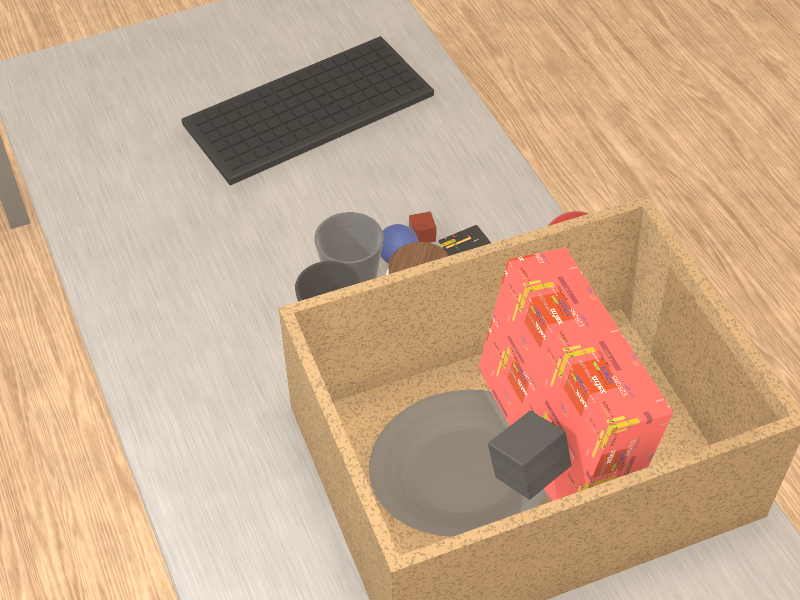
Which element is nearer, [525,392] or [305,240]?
[525,392]

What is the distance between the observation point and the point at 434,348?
1.34 m

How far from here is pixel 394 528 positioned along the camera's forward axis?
1248 mm

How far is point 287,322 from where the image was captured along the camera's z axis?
1.20 meters

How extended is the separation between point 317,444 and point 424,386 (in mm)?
171

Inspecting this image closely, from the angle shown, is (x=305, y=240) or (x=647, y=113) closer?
(x=305, y=240)

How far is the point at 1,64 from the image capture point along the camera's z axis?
1.70 meters

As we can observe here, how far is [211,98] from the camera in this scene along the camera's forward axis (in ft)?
5.42

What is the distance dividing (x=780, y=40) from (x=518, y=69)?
0.62m

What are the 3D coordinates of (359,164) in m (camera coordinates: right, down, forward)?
(-0.051, -0.169, 1.573)

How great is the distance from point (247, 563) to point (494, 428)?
0.28m

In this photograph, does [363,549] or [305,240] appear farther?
[305,240]

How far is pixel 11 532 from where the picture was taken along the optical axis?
2138 mm

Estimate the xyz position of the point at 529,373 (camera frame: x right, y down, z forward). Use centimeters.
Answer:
(12.2, 6.9, 119.1)

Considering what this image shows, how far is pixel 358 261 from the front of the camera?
1356 mm

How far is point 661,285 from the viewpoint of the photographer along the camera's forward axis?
130.5cm

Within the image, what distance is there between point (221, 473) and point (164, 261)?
30.2cm
